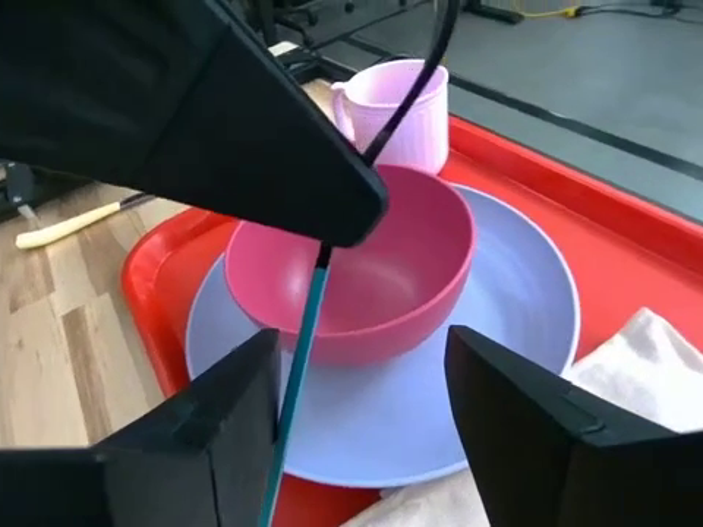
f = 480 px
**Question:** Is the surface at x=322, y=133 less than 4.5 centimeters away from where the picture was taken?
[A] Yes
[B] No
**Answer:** B

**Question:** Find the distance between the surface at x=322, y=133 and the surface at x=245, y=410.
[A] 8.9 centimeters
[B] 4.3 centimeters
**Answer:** B

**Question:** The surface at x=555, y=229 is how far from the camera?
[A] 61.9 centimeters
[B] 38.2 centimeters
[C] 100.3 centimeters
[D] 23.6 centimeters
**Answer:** B

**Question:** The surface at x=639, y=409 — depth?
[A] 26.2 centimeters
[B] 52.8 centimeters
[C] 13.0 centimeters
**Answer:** A

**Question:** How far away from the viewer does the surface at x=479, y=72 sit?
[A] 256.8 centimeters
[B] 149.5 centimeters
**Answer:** A

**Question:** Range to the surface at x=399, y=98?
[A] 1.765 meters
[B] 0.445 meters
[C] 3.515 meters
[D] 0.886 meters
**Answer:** B

